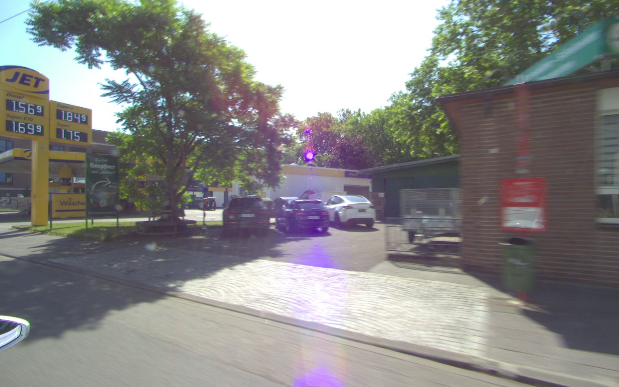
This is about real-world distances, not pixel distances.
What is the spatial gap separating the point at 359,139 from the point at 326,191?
14290mm

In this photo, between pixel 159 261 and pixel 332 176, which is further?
pixel 332 176

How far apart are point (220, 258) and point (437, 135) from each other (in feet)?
56.3

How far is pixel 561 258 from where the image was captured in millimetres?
5571

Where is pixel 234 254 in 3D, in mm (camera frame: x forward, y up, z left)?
(8690, -1462, 2065)

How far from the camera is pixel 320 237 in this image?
12.3 meters

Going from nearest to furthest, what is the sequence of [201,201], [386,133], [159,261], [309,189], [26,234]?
[159,261] → [26,234] → [309,189] → [386,133] → [201,201]

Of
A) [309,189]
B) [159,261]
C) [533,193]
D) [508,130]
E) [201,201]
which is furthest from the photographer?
[201,201]

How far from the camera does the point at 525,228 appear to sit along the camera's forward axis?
4.59m

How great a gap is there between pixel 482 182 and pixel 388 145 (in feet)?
128

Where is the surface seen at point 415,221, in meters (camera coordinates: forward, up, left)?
(8.23, -0.55, -2.74)

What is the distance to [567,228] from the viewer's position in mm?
5530

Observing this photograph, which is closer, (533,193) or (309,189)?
(533,193)

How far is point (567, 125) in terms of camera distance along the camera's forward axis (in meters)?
5.56

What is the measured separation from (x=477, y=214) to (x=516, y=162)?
1166mm

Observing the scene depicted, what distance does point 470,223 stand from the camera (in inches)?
248

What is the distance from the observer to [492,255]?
6.12 meters

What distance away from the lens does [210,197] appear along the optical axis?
4913 cm

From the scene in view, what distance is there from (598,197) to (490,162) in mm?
1711

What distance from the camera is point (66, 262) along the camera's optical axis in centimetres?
778

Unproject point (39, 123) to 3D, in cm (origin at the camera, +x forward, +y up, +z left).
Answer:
(1679, 388, 1435)

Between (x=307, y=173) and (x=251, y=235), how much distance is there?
1758 cm

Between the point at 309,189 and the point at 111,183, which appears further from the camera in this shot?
the point at 309,189
